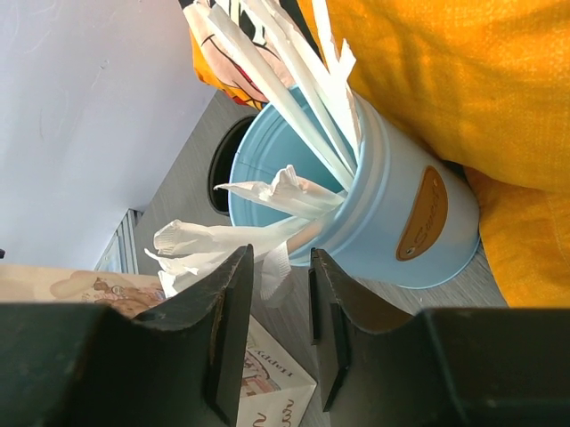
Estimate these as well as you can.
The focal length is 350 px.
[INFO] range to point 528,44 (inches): 4.7
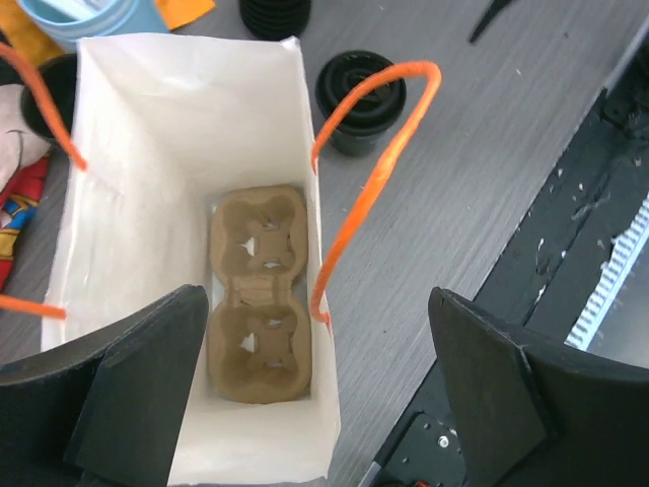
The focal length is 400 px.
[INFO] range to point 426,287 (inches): 17.5
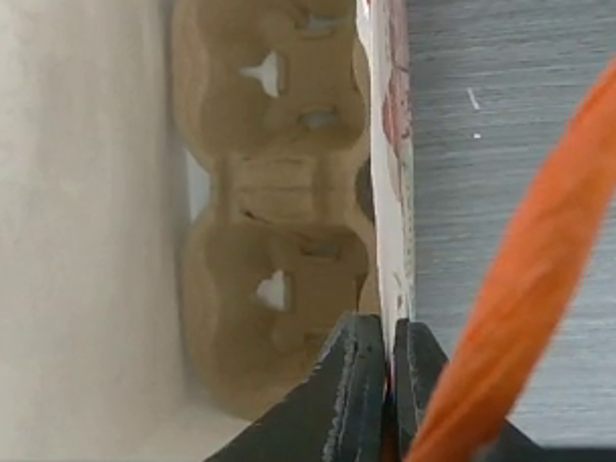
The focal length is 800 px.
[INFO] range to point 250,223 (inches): 14.6
